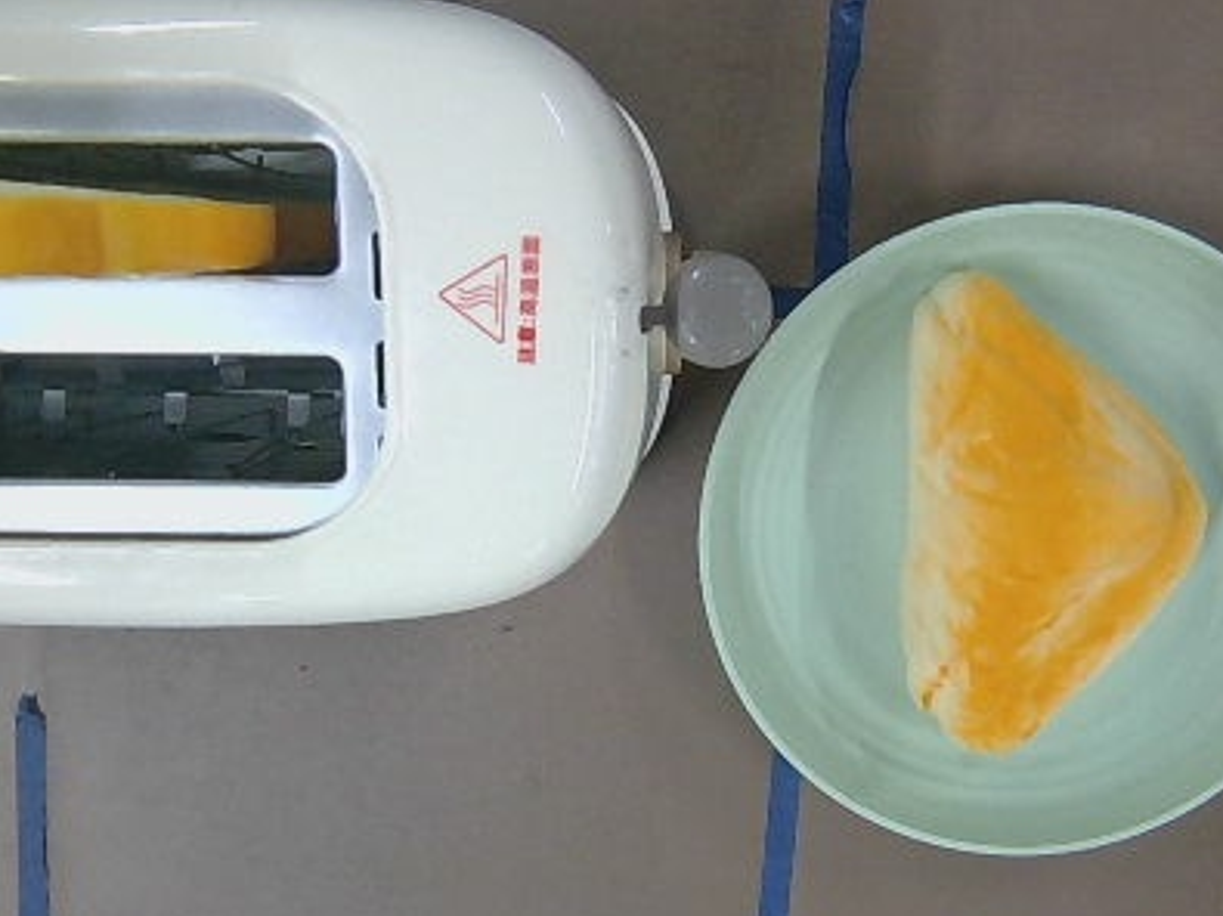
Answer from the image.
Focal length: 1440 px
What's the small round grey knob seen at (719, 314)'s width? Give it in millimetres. About 21 millimetres
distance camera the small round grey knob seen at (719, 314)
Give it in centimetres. About 30.8 centimetres
